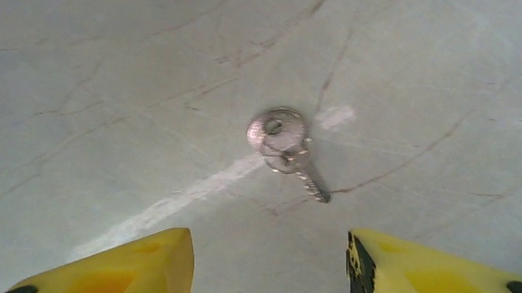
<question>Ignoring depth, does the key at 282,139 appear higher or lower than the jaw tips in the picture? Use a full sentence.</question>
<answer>The key at 282,139 is higher in the picture.</answer>
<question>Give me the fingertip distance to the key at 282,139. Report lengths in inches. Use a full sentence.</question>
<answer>The key at 282,139 lies roughly 1.7 inches from the fingertips.</answer>
